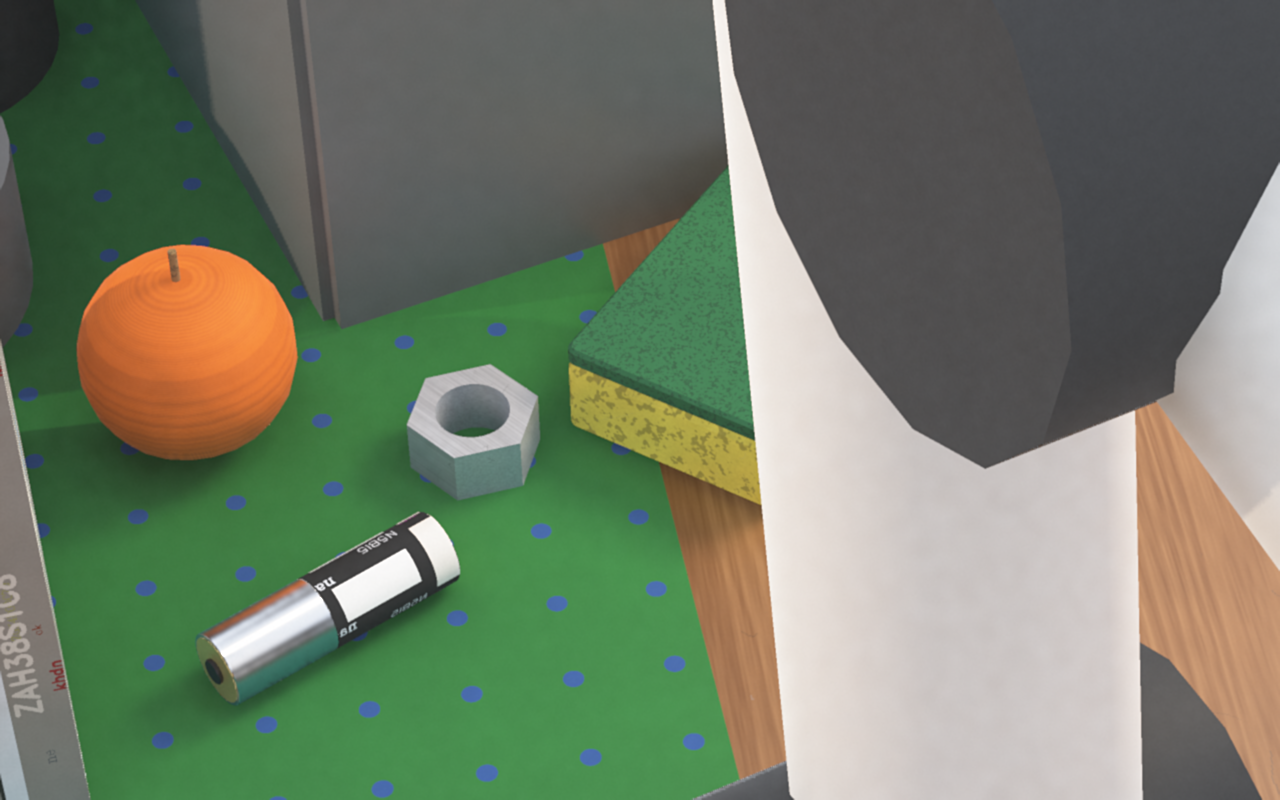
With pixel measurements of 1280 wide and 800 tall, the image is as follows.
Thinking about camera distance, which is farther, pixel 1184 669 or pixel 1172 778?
pixel 1184 669

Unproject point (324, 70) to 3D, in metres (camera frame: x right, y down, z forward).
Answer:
(-0.085, -0.088, 0.966)

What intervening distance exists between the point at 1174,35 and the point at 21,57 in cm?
70.9

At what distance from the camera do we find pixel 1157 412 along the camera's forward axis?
1003 millimetres

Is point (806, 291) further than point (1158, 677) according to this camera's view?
No

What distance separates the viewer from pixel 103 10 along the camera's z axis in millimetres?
1138

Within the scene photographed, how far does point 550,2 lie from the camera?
98.6 cm

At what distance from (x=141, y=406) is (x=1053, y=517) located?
371 millimetres

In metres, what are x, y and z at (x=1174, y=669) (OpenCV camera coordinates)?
(0.111, 0.056, 0.750)

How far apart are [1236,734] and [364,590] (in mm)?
228

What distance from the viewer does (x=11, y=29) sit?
1.089 meters

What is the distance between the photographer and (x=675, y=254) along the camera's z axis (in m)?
1.007

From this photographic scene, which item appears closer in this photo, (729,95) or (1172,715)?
(729,95)

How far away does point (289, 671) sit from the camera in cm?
93.1

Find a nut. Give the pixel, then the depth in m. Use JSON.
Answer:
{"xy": [471, 409], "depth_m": 0.999}

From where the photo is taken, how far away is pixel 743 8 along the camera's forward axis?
19.99 inches

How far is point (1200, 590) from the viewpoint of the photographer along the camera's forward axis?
956 mm

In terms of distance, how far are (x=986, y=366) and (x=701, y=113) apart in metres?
0.572
